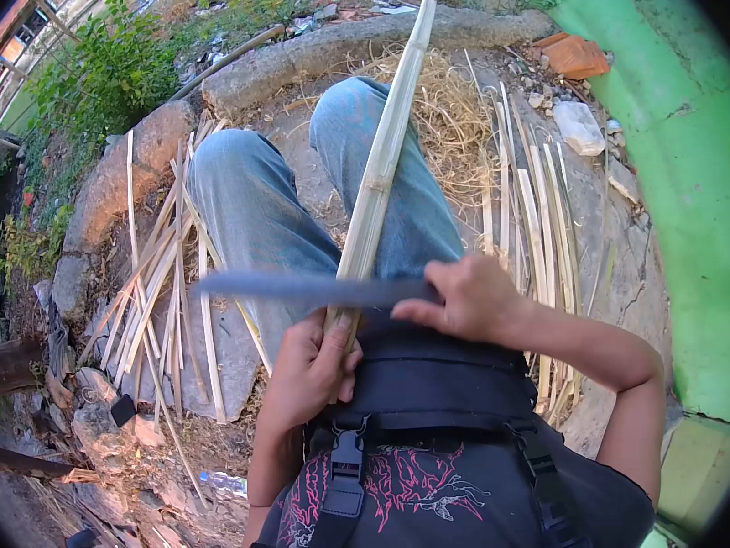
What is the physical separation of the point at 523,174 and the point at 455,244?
664 millimetres

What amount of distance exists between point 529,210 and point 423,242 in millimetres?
650

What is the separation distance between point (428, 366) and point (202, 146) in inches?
14.82

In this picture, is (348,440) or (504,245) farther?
(504,245)

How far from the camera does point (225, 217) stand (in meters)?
0.307

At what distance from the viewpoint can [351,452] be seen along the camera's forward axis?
211mm

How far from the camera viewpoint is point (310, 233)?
36.3cm

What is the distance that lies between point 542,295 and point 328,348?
2.483ft

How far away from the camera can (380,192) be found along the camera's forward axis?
288 millimetres

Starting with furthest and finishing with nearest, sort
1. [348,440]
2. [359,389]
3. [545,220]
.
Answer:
[545,220], [359,389], [348,440]

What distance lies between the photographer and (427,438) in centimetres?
25.2

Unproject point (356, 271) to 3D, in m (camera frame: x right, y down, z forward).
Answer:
(-0.008, -0.002, 0.273)

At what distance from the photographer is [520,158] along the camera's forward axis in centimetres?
83.3

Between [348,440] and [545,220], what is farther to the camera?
[545,220]

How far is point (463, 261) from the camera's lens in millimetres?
260

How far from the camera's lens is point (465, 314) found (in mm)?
256

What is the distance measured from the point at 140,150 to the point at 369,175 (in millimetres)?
986

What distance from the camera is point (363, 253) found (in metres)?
0.276

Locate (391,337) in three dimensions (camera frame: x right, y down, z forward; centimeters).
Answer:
(3.0, 7.1, 31.1)

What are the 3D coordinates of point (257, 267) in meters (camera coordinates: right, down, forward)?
(-0.131, -0.008, 0.328)

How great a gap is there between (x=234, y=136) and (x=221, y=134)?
21 millimetres

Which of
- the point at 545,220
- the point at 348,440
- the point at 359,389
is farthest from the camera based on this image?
the point at 545,220
